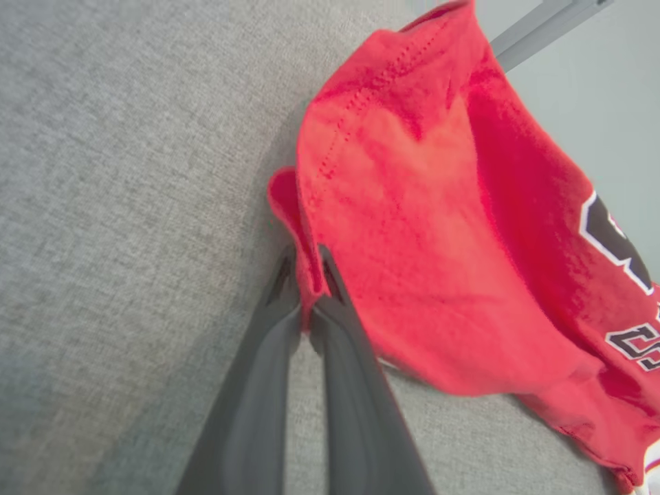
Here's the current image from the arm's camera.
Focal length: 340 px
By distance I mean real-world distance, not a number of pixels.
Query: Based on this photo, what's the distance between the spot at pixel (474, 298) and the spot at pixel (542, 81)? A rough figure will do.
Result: 0.66m.
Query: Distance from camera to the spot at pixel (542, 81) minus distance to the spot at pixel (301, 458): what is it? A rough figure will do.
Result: 0.52m.
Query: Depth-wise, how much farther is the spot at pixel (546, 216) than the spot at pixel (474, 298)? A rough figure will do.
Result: 0.04m.
